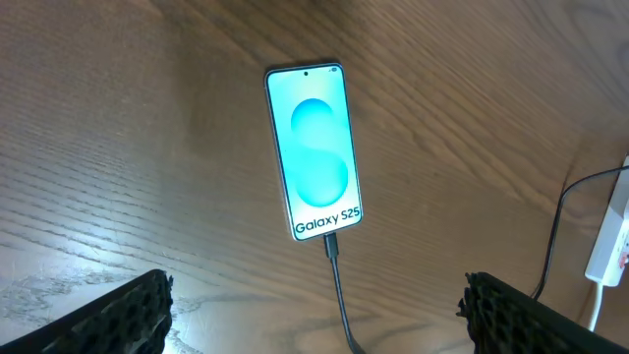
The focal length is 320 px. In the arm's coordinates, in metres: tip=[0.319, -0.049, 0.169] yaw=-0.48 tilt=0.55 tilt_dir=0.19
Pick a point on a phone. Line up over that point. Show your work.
Phone: at (307, 96)
Going straight down, the gripper lands at: (220, 193)
Offset right in the picture ~ 0.070 m
Offset up in the picture ~ 0.078 m
Picture right, in the arm's axes = (cos(yaw), sin(yaw)) = (cos(-0.48), sin(-0.48)) = (0.887, -0.462)
Picture up, in the arm's axes = (-sin(yaw), cos(yaw)) = (0.462, 0.887)
Move = offset right * picture right + offset up * picture up = 0.070 * (0.887, -0.462) + 0.078 * (0.462, 0.887) = (0.098, 0.037) m
New position = tip + move = (0.319, -0.049) + (0.098, 0.037) = (0.417, -0.012) m
Length of the move = sqrt(0.098**2 + 0.037**2) = 0.105 m
Lined up before the move (within 0.02 m)? 0.105 >= 0.02, so no
